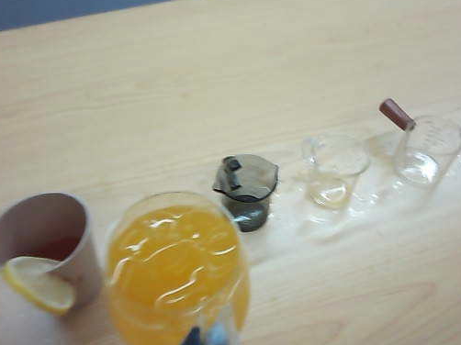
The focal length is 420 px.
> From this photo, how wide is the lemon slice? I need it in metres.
0.053
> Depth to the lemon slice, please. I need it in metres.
0.292
